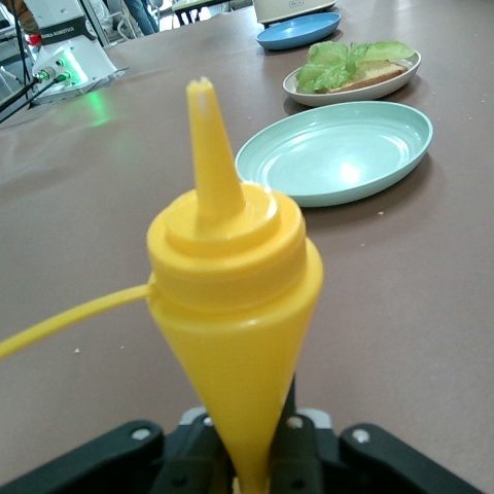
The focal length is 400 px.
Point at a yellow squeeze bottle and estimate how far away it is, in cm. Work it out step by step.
Location: (238, 277)
Endpoints: (152, 267), (312, 309)
Apparent span = sqrt((312 - 152)^2 + (309 - 267)^2) = 165 px
Physical span ≈ 3.5 cm
Depth = focal length * physical span / apparent span = 400 * 3.5 / 165 = 8.5 cm
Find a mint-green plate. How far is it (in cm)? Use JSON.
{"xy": [331, 154], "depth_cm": 42.1}
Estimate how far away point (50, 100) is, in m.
1.027
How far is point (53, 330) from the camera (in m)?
0.299
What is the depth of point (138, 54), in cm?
125.2
